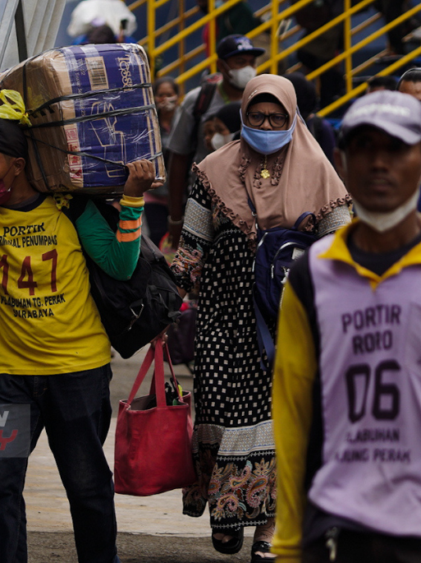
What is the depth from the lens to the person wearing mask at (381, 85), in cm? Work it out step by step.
Opposite edges: (367, 85), (397, 82)
Actual size across the line of sight ≈ 22.7 cm
Apparent size = √((397 - 367)² + (85 - 82)²) = 30 px
Focal length ≈ 2110 px
Distance from the camera = focal length · actual size / apparent size = 2110 · 22.7 / 30 = 1596.6 cm
